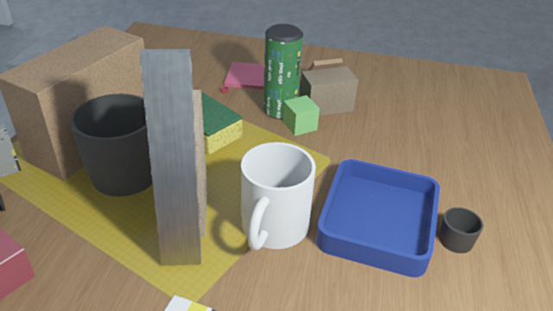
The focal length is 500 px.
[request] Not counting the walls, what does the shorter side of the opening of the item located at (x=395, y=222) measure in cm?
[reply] 11.4 centimetres
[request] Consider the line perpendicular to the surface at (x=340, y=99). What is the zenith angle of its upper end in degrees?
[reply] 90°
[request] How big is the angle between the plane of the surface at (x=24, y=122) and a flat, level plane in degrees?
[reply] 90°
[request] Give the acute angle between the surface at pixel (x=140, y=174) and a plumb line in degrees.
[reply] 6°
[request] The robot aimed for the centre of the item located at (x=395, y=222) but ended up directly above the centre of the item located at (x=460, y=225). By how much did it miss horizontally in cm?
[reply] 9.1 centimetres
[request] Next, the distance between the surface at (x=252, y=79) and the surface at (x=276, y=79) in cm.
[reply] 13.2 centimetres
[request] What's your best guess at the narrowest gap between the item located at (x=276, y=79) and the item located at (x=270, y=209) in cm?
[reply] 17.2 centimetres
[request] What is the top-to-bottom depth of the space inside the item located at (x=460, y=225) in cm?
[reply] 3.1 centimetres
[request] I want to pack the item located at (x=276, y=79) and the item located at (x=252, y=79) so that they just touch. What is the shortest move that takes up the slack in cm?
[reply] 3.7 centimetres
